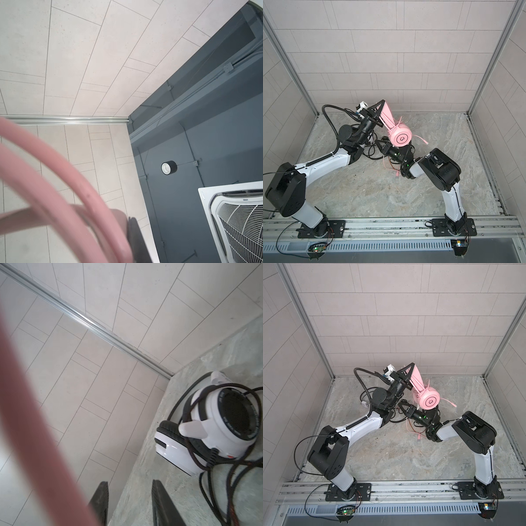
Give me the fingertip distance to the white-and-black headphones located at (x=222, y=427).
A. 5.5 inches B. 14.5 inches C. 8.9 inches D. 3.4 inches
A. 5.5 inches
